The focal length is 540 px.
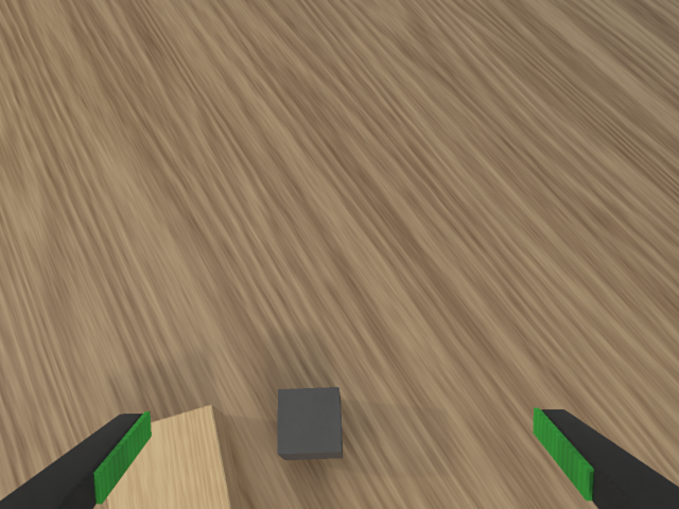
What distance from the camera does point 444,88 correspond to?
0.422m

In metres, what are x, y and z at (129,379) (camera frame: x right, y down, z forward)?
(-0.128, 0.076, 0.329)

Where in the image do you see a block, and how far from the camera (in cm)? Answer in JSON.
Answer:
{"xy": [309, 423], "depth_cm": 28.3}

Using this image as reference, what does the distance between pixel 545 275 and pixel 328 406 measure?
0.167 meters

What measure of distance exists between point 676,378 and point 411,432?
0.520 ft

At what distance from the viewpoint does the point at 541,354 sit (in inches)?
12.95

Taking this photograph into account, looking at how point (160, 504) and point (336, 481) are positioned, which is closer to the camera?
point (160, 504)

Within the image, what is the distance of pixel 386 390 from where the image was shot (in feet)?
1.057

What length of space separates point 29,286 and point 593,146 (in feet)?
1.327

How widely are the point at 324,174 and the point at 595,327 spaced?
0.204 meters

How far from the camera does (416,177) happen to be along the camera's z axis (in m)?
0.387

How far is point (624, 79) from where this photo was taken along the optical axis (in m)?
0.421

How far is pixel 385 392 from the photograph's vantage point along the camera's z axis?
32.2 cm

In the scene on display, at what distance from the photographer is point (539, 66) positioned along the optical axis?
42.9cm

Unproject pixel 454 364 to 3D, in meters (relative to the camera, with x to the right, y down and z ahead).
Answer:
(0.069, 0.066, 0.328)

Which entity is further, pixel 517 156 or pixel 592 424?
pixel 517 156

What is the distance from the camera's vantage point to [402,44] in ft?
1.458

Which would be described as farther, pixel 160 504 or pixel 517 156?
pixel 517 156
